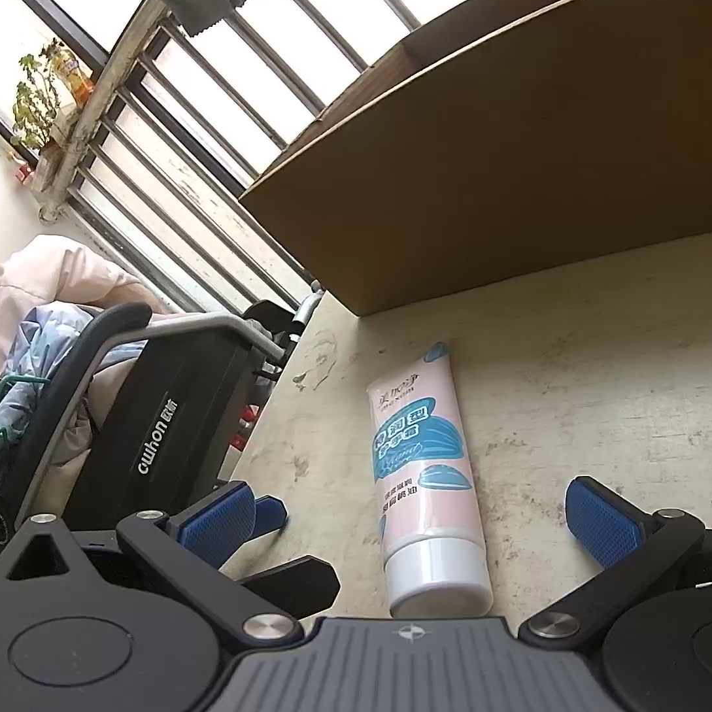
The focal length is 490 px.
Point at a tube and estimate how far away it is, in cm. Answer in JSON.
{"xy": [432, 537], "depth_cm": 14.3}
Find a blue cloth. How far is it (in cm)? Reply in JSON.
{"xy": [50, 327], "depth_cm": 39.3}
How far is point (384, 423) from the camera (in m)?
0.201
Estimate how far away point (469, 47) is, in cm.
15.4
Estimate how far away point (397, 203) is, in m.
0.232
